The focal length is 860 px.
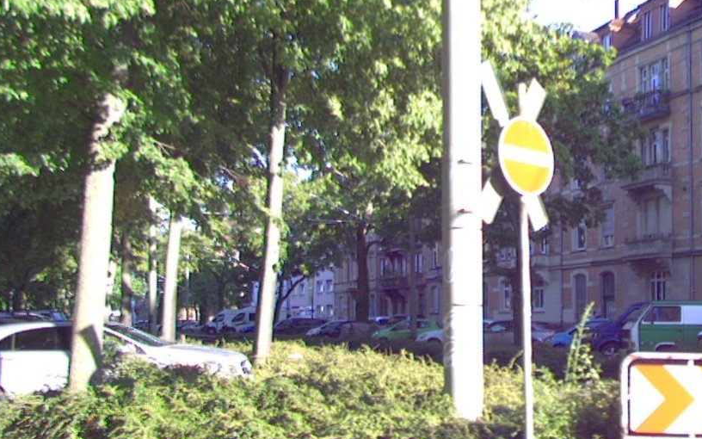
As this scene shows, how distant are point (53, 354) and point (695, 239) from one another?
36556 mm

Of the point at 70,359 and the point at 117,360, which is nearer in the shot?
the point at 117,360

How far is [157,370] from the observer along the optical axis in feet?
32.9

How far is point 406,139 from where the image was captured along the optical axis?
11.6 meters

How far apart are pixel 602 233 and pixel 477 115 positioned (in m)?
44.5

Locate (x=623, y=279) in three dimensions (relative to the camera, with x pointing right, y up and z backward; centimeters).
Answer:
(1564, -325, -4758)

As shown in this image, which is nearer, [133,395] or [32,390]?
[133,395]

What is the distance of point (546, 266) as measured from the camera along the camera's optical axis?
55090mm

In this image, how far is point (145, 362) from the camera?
11.3m

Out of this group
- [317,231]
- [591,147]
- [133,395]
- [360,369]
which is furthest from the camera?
[317,231]

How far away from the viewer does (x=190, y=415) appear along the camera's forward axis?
8.95 meters

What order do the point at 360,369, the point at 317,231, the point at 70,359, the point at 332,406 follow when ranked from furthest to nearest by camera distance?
the point at 317,231
the point at 70,359
the point at 360,369
the point at 332,406

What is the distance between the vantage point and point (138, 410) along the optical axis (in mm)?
9013

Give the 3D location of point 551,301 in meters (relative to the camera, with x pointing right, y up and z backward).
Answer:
(13.13, -5.14, -54.64)

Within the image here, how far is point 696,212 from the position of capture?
138ft

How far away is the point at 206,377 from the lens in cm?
1020

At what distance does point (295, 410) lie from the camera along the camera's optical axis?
8.53m

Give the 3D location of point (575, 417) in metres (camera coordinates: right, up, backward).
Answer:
(1.78, -1.52, -6.57)

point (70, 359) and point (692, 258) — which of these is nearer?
point (70, 359)

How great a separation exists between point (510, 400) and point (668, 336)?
619 inches

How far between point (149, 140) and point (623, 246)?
41140mm

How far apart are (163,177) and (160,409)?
3.16 meters

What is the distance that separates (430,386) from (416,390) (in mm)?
418
